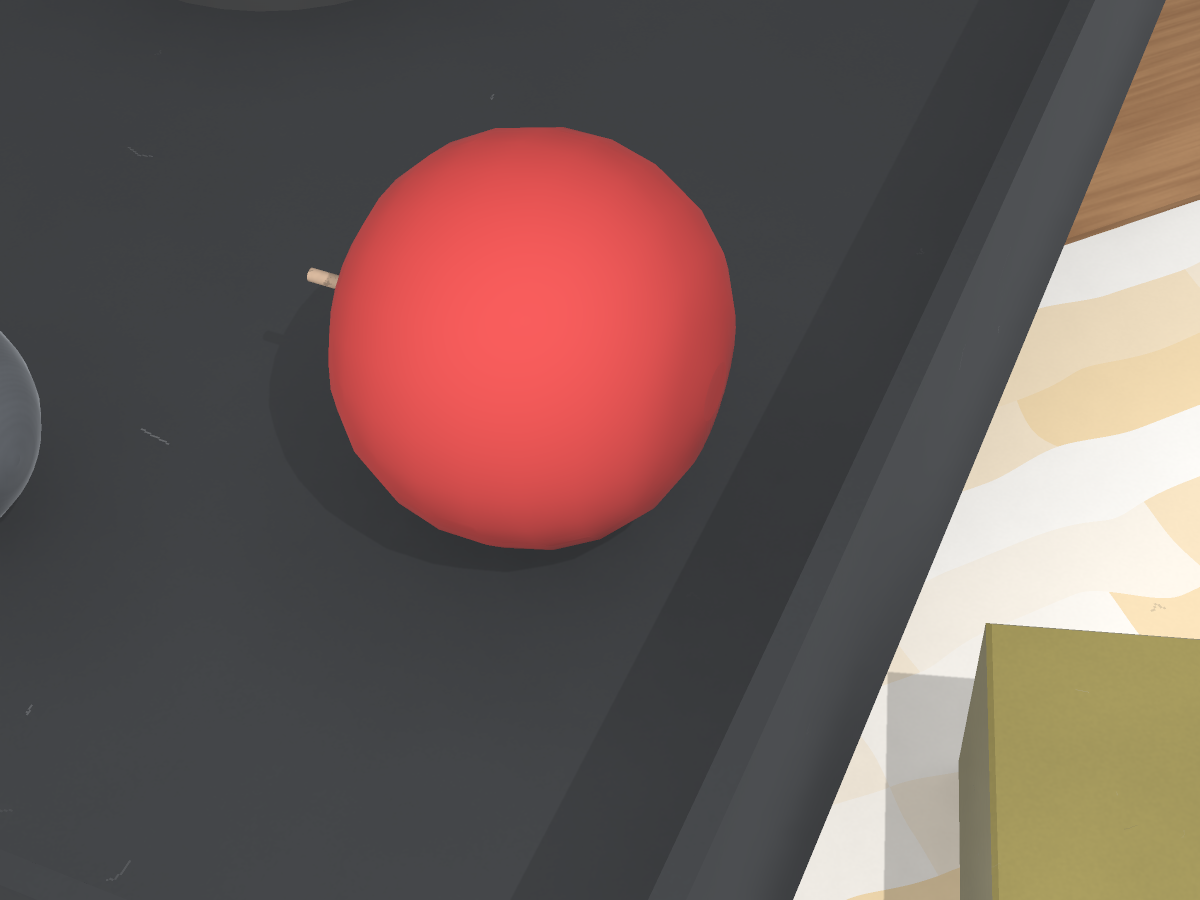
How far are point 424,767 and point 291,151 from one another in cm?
16.5

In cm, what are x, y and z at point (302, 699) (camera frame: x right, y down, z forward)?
(-5.0, 4.2, 34.4)

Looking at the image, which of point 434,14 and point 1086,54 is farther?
point 434,14

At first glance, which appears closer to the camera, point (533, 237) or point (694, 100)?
point (533, 237)

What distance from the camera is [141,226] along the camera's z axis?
428mm

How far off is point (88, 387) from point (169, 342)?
0.73 inches

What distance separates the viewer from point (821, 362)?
39.8cm

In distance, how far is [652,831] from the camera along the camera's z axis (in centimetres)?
32.5

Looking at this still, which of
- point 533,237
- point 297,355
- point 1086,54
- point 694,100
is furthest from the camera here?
point 694,100

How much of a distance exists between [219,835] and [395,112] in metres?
0.19

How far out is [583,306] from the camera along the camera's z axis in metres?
0.32

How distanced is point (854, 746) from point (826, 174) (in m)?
0.15

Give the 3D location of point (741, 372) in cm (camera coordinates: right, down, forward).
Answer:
(2.7, -1.5, 39.6)

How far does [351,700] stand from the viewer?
0.34 m

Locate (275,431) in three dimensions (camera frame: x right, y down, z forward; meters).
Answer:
(-0.061, -0.003, 0.387)

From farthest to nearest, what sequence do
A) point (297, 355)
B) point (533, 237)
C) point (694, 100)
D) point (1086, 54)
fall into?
1. point (694, 100)
2. point (297, 355)
3. point (1086, 54)
4. point (533, 237)

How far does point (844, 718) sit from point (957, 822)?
31 mm

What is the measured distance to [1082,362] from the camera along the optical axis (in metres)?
0.40

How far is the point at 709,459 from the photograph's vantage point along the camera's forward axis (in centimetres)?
38.0

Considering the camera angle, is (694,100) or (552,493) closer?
(552,493)

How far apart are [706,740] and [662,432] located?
52mm

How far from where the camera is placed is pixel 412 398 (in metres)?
0.32

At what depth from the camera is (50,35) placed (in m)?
0.47
